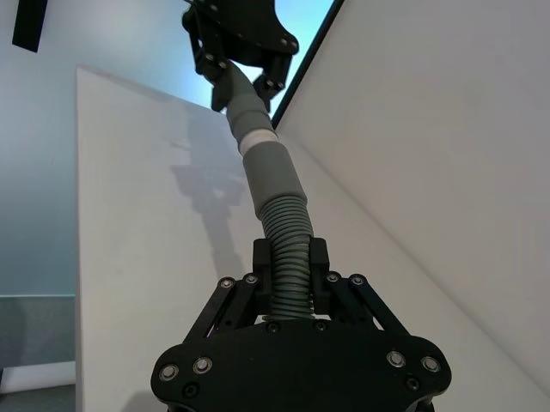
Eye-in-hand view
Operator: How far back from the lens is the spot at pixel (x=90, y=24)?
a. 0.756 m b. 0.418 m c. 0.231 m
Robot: a
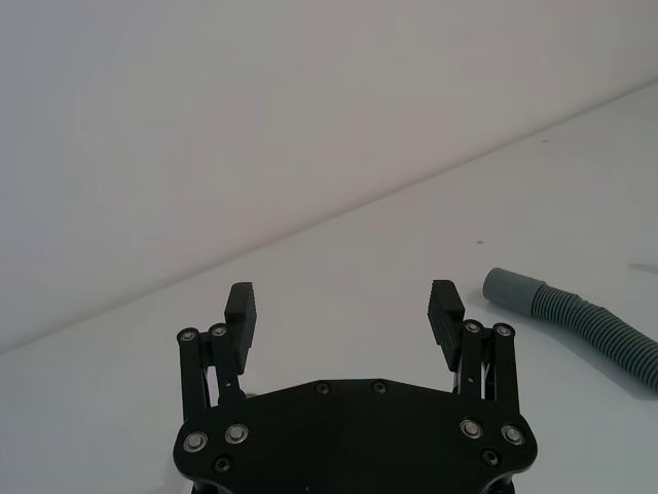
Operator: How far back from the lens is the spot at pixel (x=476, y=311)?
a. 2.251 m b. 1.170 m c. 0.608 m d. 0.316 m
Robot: d
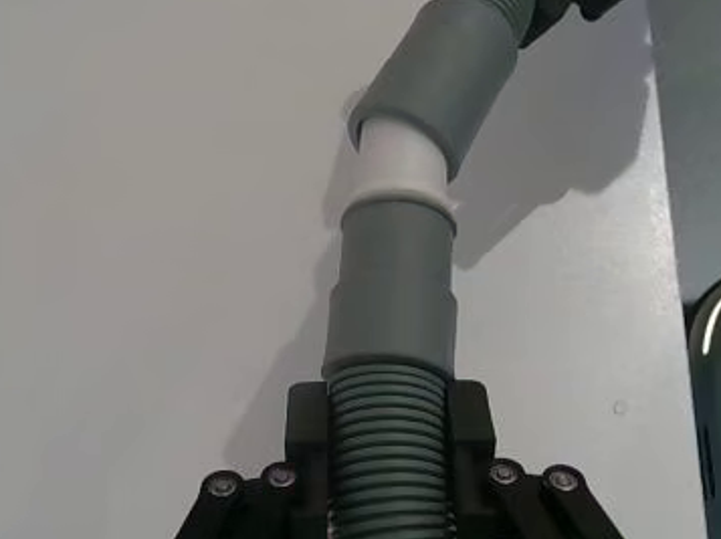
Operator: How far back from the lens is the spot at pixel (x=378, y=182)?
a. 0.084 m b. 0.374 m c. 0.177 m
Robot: c
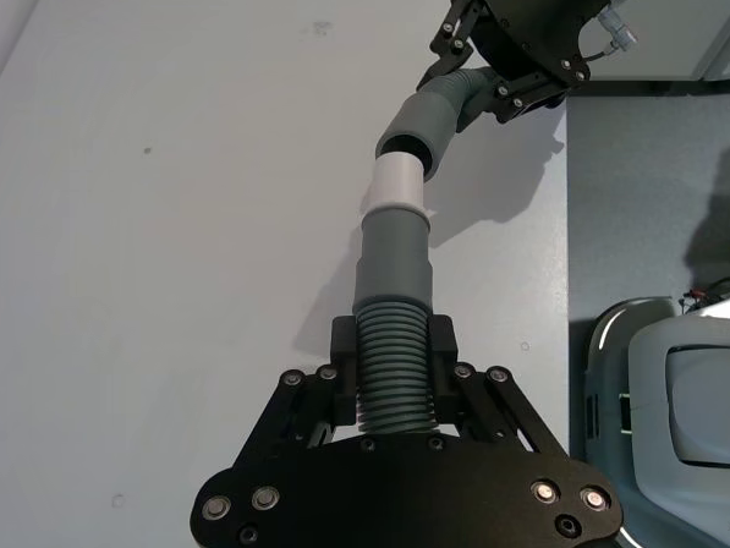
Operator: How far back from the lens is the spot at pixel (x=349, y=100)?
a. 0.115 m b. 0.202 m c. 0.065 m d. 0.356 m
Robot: d
